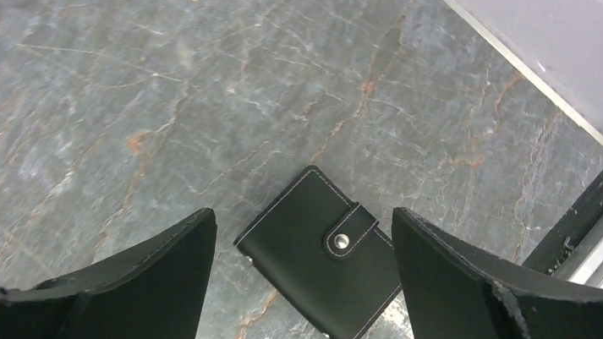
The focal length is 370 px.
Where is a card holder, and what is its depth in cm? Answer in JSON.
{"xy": [315, 243], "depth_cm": 24.9}
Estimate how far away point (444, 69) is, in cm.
29.1
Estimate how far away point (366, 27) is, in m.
0.29
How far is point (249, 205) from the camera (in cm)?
26.6
